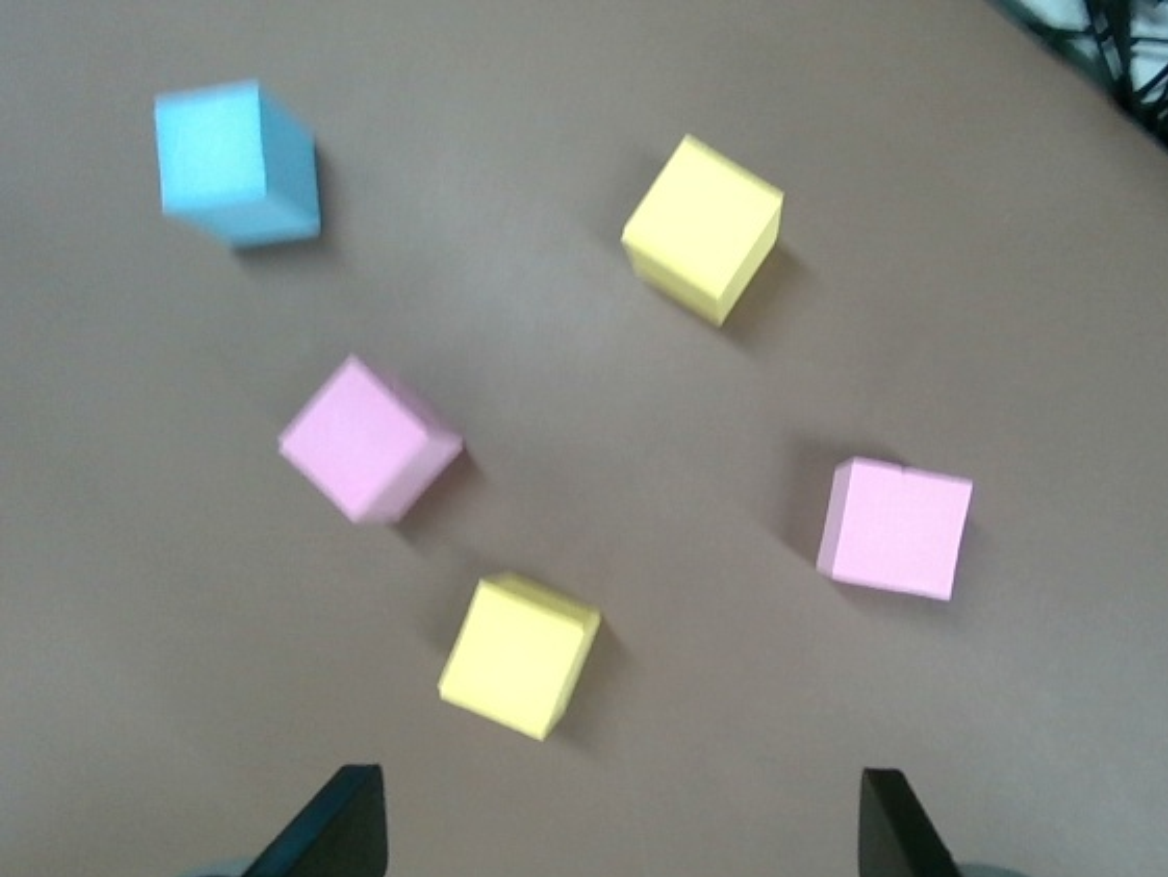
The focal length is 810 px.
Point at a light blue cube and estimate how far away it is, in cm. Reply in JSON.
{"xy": [234, 151], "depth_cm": 43.6}
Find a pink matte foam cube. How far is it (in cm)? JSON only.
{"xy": [363, 438], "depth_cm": 43.1}
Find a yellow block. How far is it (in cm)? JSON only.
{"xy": [525, 640], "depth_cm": 42.3}
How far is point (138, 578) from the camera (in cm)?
50.3
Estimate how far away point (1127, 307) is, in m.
0.459
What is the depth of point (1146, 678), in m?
0.457
